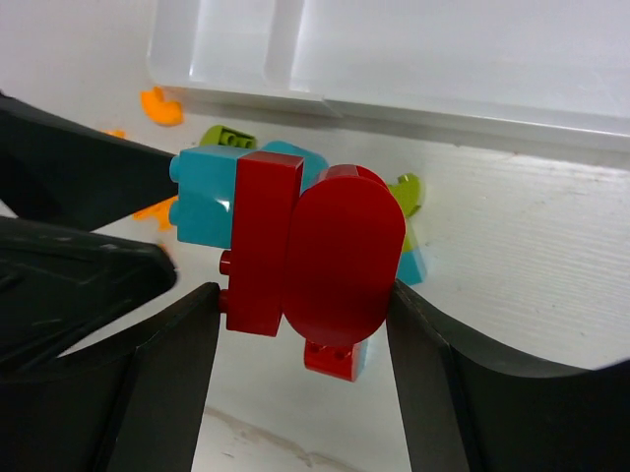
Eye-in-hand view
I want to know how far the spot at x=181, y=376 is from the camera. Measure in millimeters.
Roughly 104mm
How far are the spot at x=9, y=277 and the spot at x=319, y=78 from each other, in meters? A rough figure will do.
Roughly 0.22m
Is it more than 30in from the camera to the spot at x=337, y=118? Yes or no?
No
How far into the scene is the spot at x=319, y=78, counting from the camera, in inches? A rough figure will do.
Roughly 10in
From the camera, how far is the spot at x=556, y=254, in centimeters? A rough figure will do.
Roughly 22cm
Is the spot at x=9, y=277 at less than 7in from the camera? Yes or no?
Yes
